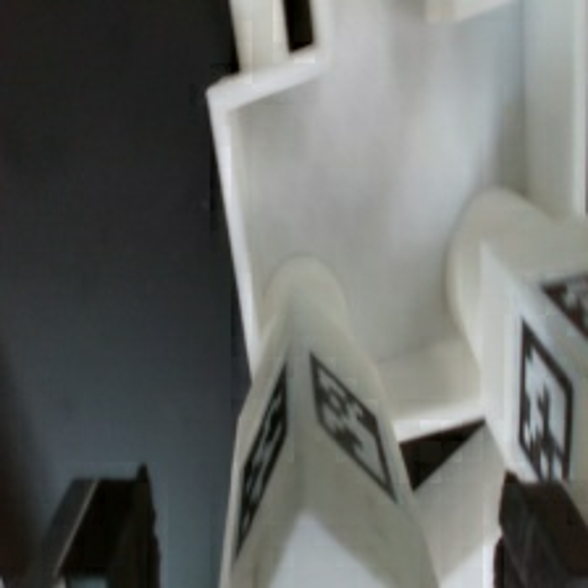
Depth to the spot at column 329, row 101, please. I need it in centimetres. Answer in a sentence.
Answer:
I'd say 13.8 centimetres.
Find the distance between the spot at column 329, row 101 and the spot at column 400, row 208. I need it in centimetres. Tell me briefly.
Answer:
Roughly 3.3 centimetres in a straight line.
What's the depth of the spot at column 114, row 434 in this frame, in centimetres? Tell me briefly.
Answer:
16.0 centimetres, roughly.
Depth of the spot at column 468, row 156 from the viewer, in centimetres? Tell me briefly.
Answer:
14.2 centimetres.
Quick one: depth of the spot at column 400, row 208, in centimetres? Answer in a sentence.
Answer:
That's 14.5 centimetres.
